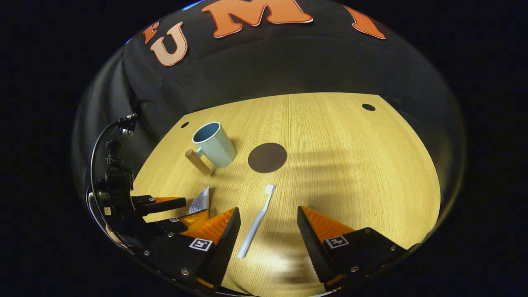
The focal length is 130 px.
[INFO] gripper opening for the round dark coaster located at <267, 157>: 4 in
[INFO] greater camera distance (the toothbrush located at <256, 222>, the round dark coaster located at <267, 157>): the round dark coaster
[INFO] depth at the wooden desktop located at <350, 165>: 9 in
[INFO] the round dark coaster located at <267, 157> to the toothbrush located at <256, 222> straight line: 7 in
